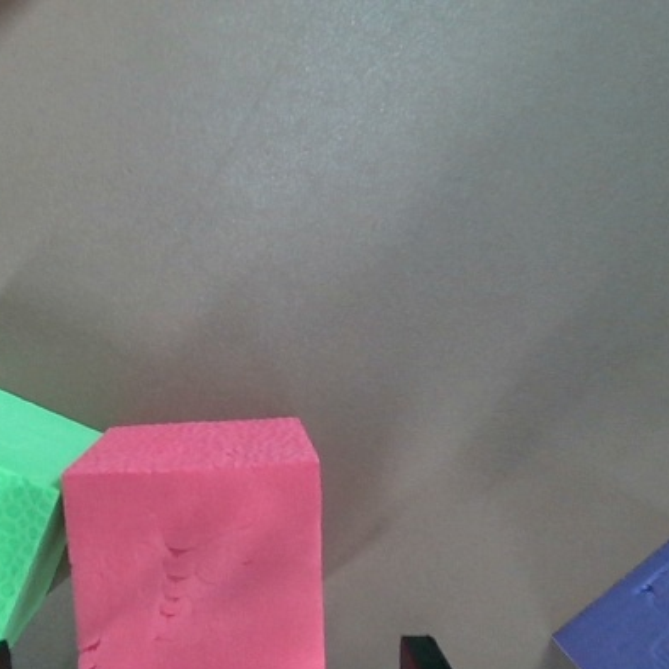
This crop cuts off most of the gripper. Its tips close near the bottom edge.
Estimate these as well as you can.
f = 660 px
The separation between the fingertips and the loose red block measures 2.4 cm.
